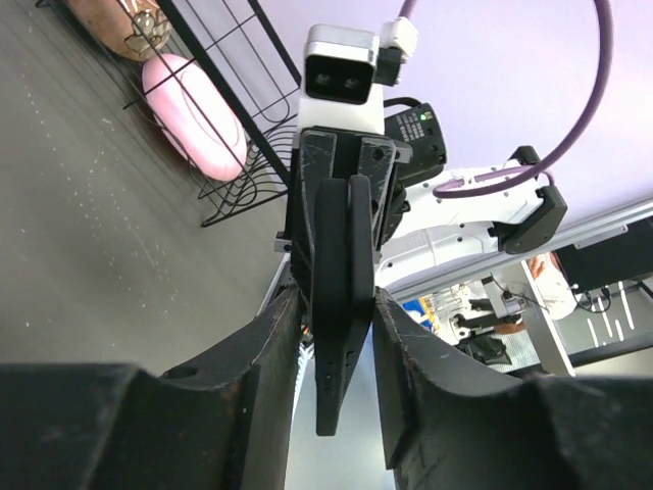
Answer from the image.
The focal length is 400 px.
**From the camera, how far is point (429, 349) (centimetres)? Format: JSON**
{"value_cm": 8.8}

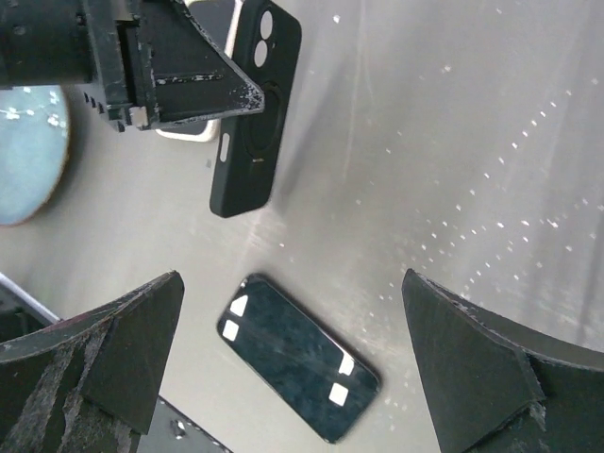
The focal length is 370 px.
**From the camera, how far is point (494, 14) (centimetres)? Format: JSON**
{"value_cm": 28.1}

